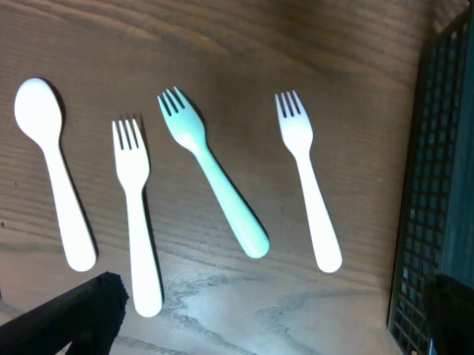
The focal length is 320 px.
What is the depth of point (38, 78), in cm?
25.7
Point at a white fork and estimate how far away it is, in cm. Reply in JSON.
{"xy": [131, 163], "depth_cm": 26.1}
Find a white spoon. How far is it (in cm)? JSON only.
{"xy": [37, 108], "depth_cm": 25.4}
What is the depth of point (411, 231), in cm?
26.2
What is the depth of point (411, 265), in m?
0.256
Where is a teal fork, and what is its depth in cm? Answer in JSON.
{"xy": [184, 122], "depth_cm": 25.8}
